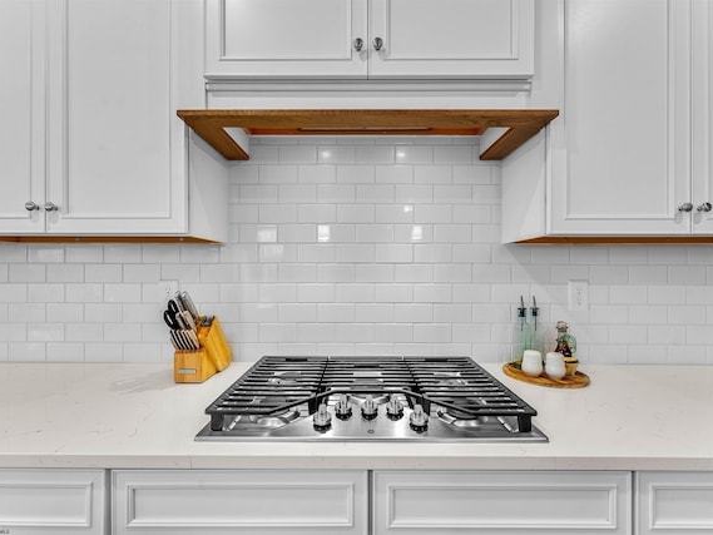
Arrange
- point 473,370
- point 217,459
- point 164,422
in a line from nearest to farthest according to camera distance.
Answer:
point 217,459, point 164,422, point 473,370

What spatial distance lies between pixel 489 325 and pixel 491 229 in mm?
398

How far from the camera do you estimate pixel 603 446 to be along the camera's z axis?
977mm

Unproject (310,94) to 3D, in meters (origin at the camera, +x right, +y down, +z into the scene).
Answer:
(-0.14, -0.54, 1.28)

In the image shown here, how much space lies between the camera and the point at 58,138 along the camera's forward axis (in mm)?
1317

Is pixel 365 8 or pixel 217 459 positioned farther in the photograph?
pixel 365 8

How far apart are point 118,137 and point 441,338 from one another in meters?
1.39

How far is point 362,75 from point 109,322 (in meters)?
1.40

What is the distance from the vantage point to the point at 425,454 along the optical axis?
95 cm

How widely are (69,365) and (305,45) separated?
60.8 inches

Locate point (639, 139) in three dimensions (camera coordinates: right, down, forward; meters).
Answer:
(0.89, -0.40, 1.29)

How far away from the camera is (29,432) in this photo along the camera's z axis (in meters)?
1.05

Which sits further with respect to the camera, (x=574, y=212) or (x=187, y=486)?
(x=574, y=212)

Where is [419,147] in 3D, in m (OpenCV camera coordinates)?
(0.26, -0.50, 1.71)

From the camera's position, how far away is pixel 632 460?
0.94 meters

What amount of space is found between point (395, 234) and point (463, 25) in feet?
2.55

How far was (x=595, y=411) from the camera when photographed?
1.19 meters

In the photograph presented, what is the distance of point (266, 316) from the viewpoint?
1.73 meters

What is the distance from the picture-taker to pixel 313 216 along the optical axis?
5.64 feet

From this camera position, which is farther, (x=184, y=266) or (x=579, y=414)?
(x=184, y=266)

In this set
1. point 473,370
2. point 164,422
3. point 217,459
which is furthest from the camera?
point 473,370

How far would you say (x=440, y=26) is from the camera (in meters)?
1.25

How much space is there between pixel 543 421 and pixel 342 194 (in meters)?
1.09
